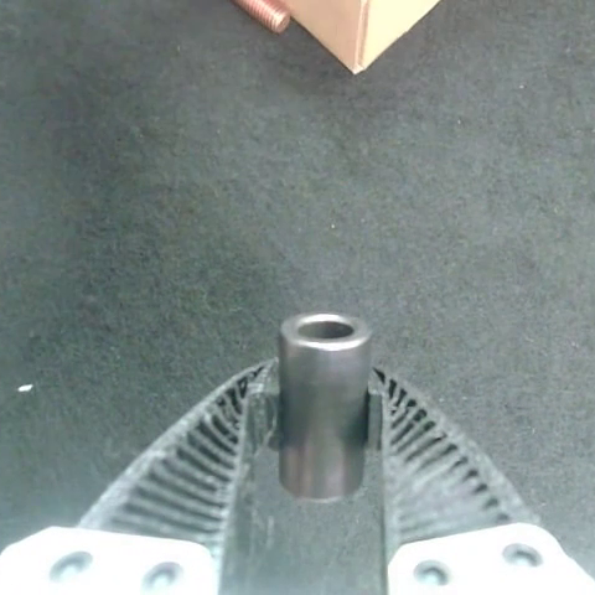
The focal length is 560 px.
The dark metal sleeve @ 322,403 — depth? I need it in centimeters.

about 12 cm

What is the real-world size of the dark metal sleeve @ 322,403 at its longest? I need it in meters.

about 0.04 m

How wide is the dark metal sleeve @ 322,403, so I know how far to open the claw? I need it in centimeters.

about 2 cm

